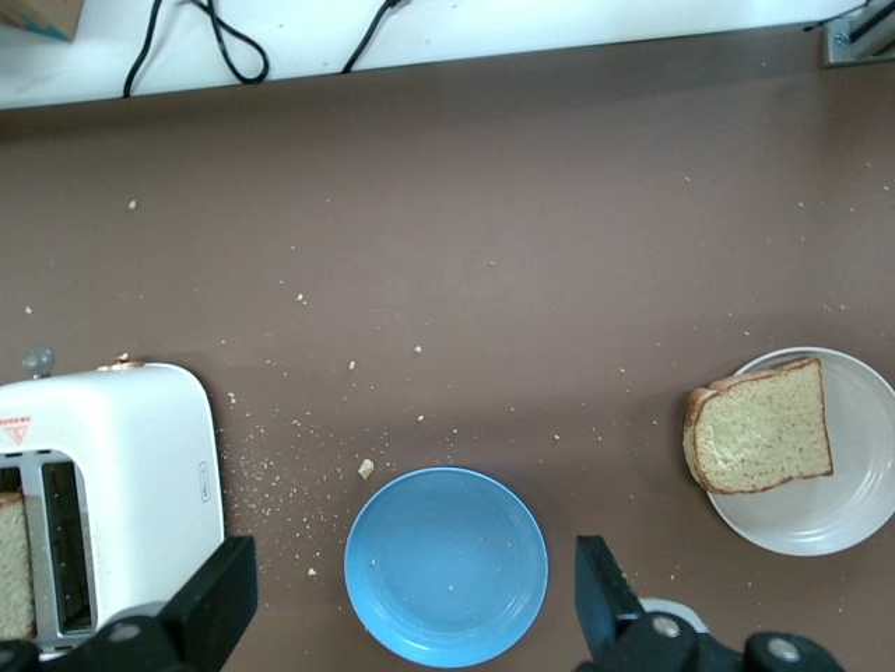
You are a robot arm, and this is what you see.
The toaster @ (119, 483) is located 0.334 meters from the end effector's fingertips.
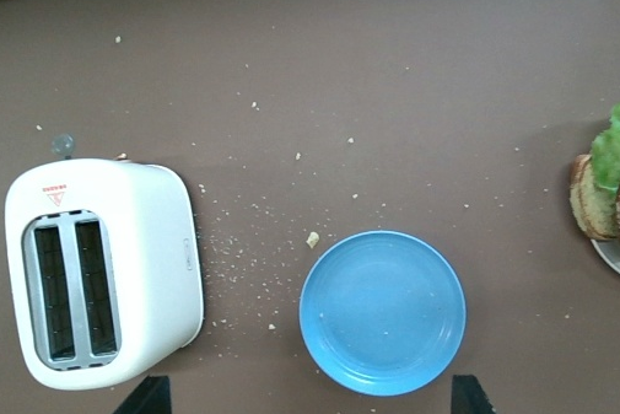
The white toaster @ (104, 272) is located 0.373 meters from the end effector's fingertips.
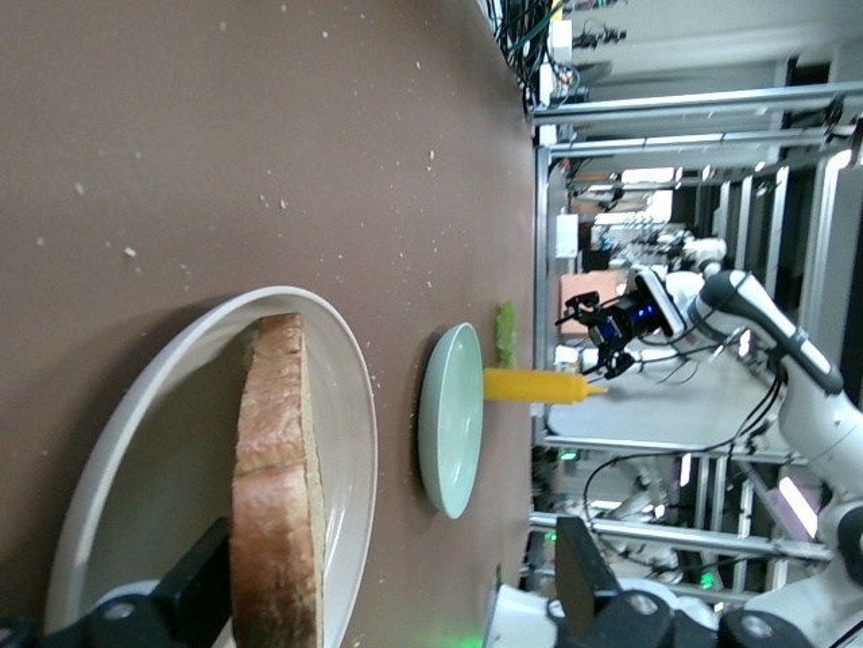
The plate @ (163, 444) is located 0.088 meters from the end effector's fingertips.
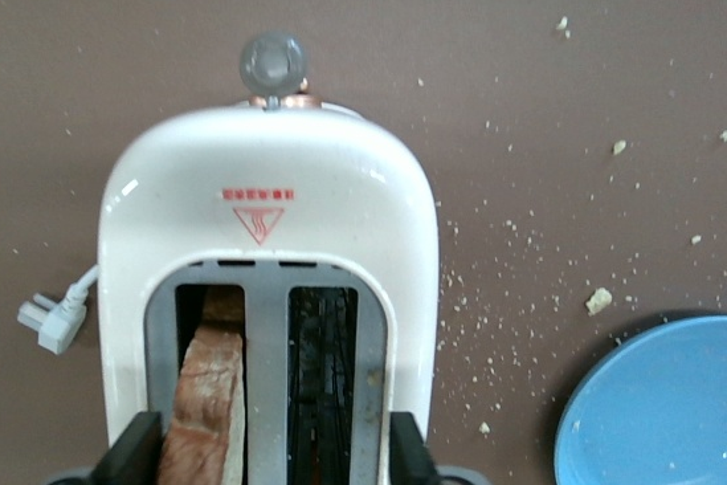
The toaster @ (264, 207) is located 0.073 meters from the end effector's fingertips.
